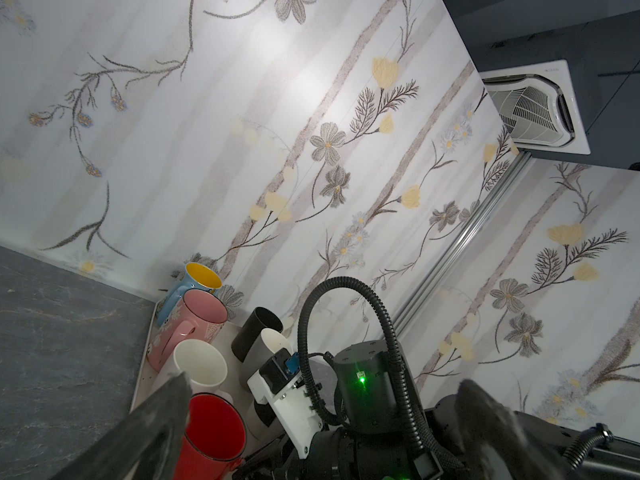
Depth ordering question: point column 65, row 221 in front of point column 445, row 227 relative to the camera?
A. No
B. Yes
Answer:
B. Yes
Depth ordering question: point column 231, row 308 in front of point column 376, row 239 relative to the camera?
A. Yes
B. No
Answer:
A. Yes
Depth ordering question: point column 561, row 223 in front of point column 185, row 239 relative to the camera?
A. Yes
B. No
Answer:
B. No
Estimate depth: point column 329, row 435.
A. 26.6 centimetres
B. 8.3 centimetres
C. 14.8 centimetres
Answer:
A. 26.6 centimetres
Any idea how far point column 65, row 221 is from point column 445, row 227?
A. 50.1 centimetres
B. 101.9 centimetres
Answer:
B. 101.9 centimetres
